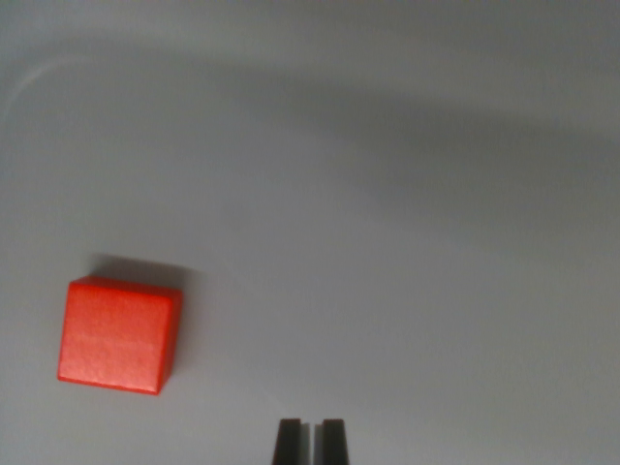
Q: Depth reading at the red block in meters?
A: 0.257 m
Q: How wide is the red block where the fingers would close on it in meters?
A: 0.048 m
